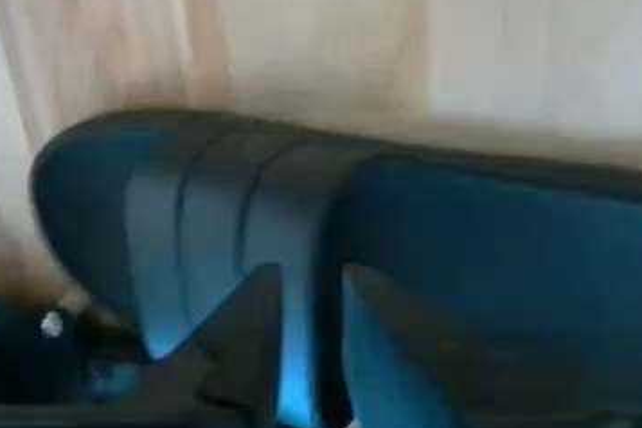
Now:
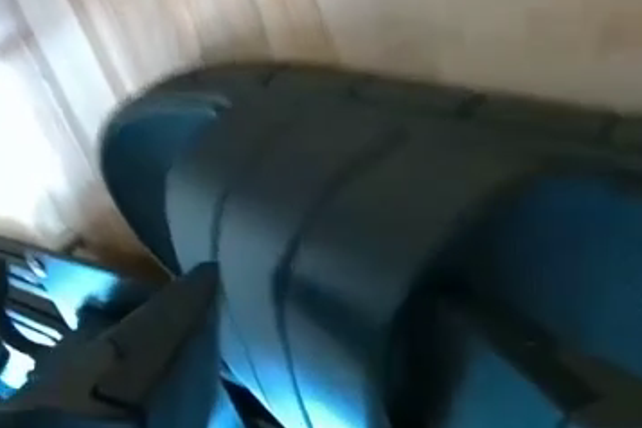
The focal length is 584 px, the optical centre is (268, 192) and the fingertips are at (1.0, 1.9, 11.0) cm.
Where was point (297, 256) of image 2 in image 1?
[249, 212]
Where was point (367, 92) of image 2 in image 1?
[264, 127]
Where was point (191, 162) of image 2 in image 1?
[151, 165]
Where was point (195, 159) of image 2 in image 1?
[153, 162]
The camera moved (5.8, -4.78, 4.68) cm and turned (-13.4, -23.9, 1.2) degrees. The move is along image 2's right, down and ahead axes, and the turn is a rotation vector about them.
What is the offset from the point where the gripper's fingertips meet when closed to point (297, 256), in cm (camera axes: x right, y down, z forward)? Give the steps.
Same point in image 1: (249, 212)
Lens distortion: small
Corrected for the turn = (249, 212) rotated by (13.4, 23.9, -1.2) degrees = (507, 65)
Disparity in x = 507 - 297 = 210 px
Pixels from centre = 507 - 268 = 239 px
Depth = (focal length × move right - pixels from centre × move ahead) / disparity = (584 × 5.8 - 239 × 4.68) / 210 = (3387.2 - 1118.52) / 210 = 2268.68 / 210 = 10.8 cm
Right of the camera = (x - centre x) × depth / focal length = (297 - 268) × 10.8 / 584 = 0.5 cm
Down from the camera = (y - centre y) × depth / focal length = (256 - 192) × 10.8 / 584 = 1.2 cm
From the fingertips = (right, down, depth) - fingertips = (0.5, 1.2, 10.8) - (1.0, 1.9, 11.0) = (-0.5, -0.7, -0.2) cm
Between the fingers? yes
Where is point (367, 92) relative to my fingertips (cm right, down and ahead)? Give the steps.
Same point in image 1: (264, 127)
Lens distortion: small
Corrected for the turn = (264, 127) rotated by (13.4, 23.9, -1.2) degrees = (528, -36)
Disparity in x = 528 - 367 = 161 px
Pixels from centre = 528 - 268 = 260 px
Depth = (focal length × move right - pixels from centre × move ahead) / disparity = (584 × 5.8 - 260 × 4.68) / 161 = (3387.2 - 1216.8) / 161 = 2170.4 / 161 = 13.5 cm
Right of the camera = (x - centre x) × depth / focal length = (367 - 268) × 13.5 / 584 = 2.3 cm
Down from the camera = (y - centre y) × depth / focal length = (92 - 192) × 13.5 / 584 = -2.3 cm
From the fingertips = (right, down, depth) - fingertips = (2.3, -2.3, 13.5) - (1.0, 1.9, 11.0) = (1.3, -4.2, 2.5) cm
Between the fingers? no
